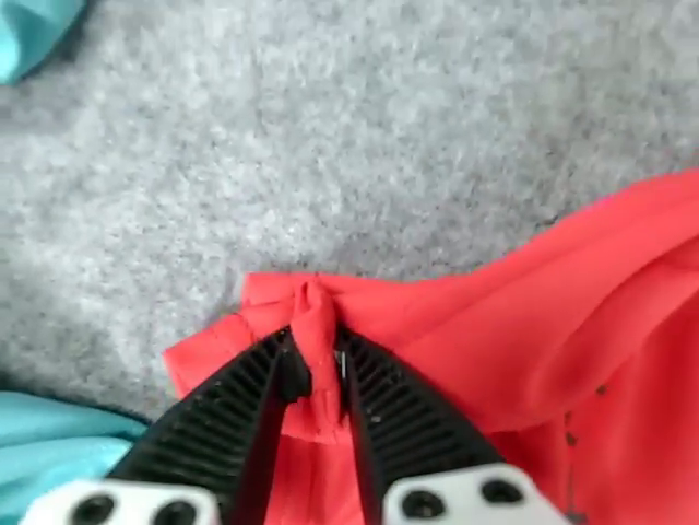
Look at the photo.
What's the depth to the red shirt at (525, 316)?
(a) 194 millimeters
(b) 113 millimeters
b
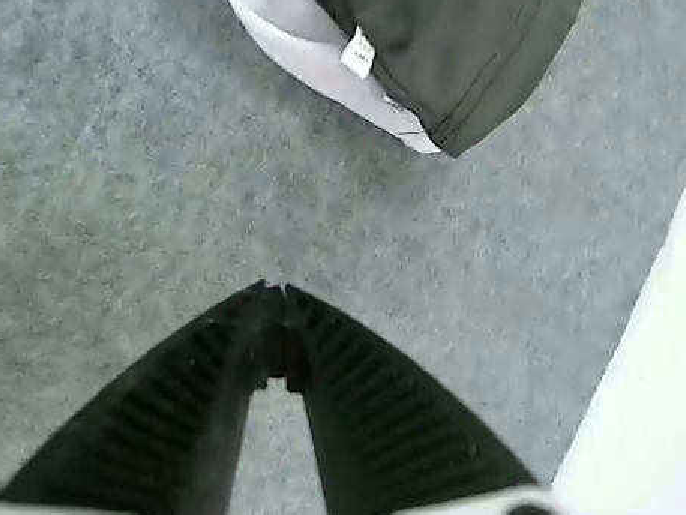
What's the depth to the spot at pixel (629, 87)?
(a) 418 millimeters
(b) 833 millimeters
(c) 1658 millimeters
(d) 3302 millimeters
a
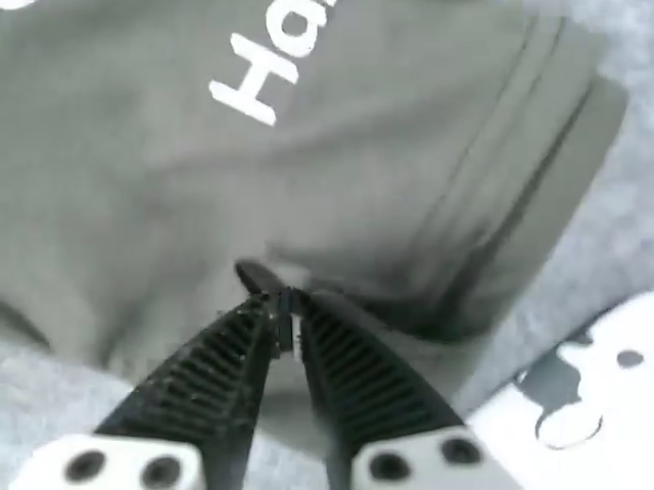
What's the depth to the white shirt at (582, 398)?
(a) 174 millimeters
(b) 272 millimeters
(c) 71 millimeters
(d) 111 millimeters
a
